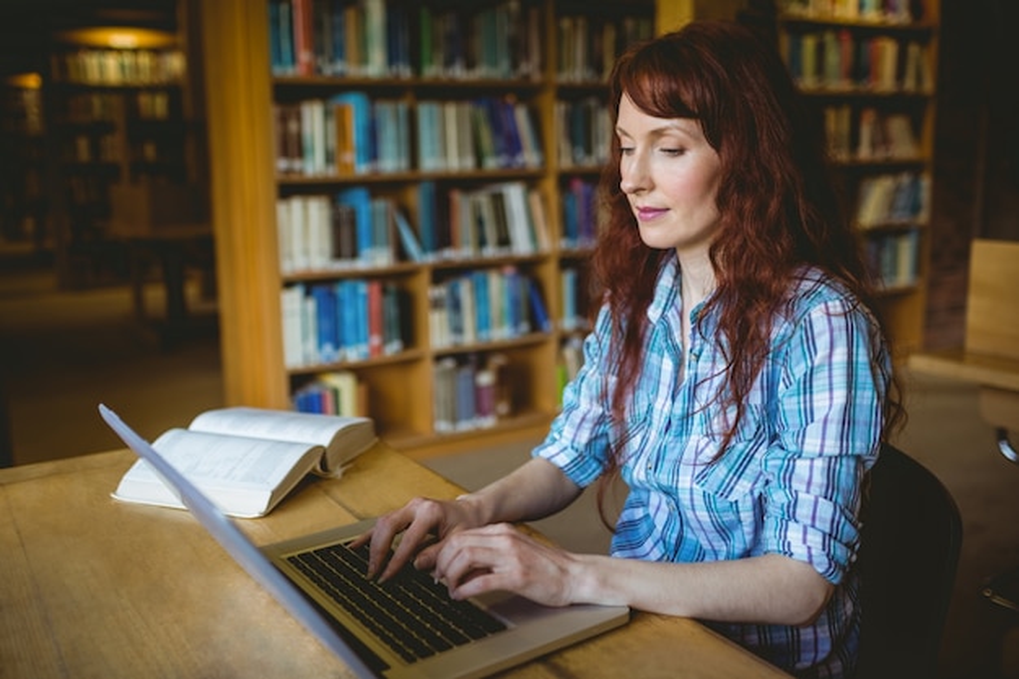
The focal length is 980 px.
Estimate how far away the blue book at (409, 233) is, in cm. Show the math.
Edges: (394, 207), (422, 262)
Actual size ≈ 24.2 cm
Size in the image = √((422 − 394)² + (262 − 207)²) = 62 px
Distance = focal length × actual size ÷ size in the image = 980 × 24.2 ÷ 62 = 382.5 cm
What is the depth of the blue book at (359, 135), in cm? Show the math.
Edges: (341, 93), (370, 170)
Actual size ≈ 31.4 cm
Size in the image = √((370 − 341)² + (170 − 93)²) = 82 px
Distance = focal length × actual size ÷ size in the image = 980 × 31.4 ÷ 82 = 375.3 cm
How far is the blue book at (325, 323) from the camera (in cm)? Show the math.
Edges: (322, 284), (332, 361)
Actual size ≈ 29.7 cm
Size in the image = √((332 − 322)² + (361 − 284)²) = 78 px
Distance = focal length × actual size ÷ size in the image = 980 × 29.7 ÷ 78 = 373.2 cm
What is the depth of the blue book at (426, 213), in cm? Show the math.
Edges: (426, 181), (428, 253)
Actual size ≈ 28.5 cm
Size in the image = √((428 − 426)² + (253 − 181)²) = 72 px
Distance = focal length × actual size ÷ size in the image = 980 × 28.5 ÷ 72 = 387.9 cm
